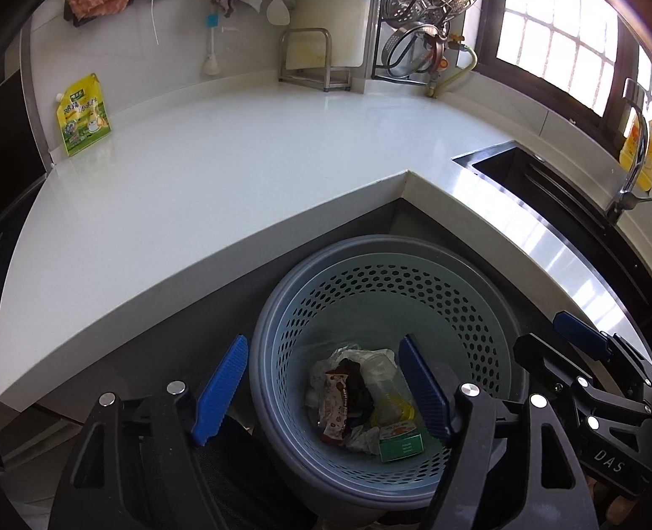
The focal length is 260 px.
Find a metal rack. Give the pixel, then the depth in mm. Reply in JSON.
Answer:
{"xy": [315, 60], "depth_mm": 479}

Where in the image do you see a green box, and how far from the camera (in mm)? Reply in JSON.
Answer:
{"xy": [401, 445], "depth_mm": 290}

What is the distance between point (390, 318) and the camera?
0.37 metres

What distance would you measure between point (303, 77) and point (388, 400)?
76.1cm

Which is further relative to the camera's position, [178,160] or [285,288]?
[178,160]

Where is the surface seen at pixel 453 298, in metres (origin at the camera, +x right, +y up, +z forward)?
(0.157, -0.041, 0.289)

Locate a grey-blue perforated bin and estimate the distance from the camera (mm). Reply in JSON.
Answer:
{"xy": [471, 292], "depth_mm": 263}

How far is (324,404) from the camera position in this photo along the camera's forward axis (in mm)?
364

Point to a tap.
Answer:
(643, 136)

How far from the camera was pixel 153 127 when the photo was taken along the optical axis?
363mm

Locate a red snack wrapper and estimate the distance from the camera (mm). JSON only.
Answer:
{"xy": [336, 405], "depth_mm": 350}

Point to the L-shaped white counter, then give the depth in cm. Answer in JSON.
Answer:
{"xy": [239, 165], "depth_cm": 24.0}

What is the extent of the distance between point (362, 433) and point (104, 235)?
0.41 m

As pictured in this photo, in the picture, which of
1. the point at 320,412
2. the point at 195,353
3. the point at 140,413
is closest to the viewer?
the point at 140,413

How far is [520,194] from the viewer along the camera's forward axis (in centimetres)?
50.9

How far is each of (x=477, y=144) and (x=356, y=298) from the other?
36.4cm

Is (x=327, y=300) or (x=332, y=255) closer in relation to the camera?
(x=332, y=255)

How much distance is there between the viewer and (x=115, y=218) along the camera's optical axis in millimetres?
182

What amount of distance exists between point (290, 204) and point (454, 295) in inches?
8.71

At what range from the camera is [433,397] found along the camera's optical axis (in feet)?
0.24

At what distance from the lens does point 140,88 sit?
386 millimetres

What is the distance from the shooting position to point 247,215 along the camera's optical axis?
0.616 feet

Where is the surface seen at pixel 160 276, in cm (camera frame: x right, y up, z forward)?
(-10.9, -0.7, 14.5)
